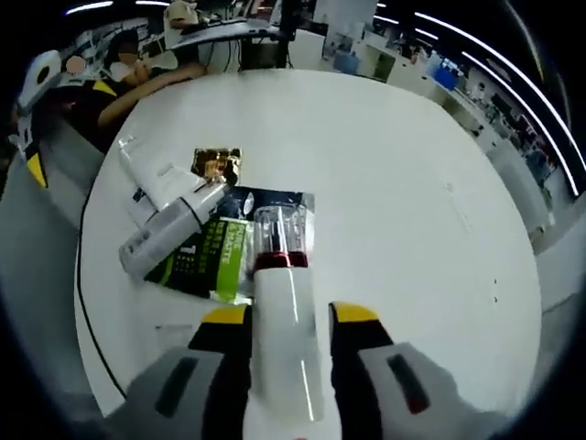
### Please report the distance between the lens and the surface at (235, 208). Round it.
Close to 0.18 metres.

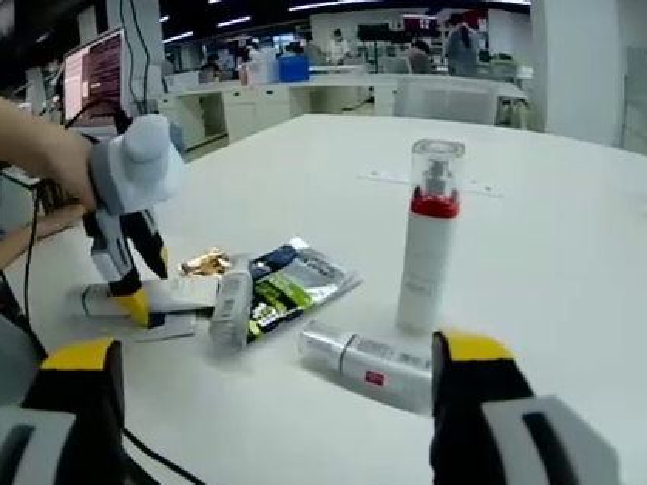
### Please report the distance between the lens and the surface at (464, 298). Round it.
Close to 0.32 metres.

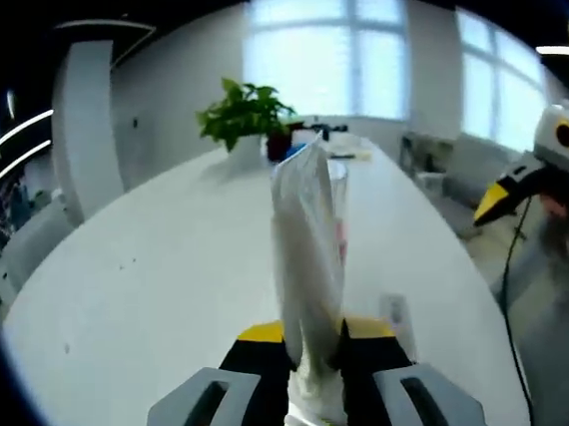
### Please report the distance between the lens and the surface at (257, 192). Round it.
Close to 0.57 metres.

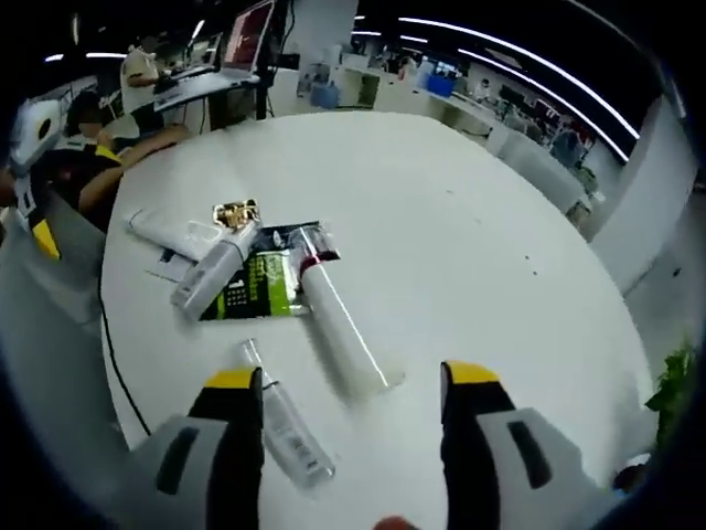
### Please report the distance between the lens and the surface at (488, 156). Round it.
Close to 0.70 metres.

